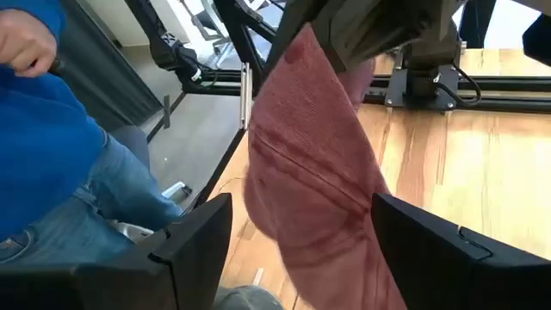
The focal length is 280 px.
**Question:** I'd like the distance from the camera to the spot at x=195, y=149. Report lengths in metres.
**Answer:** 2.03 meters

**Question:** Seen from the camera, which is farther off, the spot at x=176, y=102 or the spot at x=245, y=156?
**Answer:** the spot at x=176, y=102

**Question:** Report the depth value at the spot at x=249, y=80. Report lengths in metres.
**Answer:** 0.66 meters

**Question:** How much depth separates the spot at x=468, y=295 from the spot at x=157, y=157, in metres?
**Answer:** 2.06 meters

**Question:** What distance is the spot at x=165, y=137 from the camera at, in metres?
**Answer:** 2.26 meters

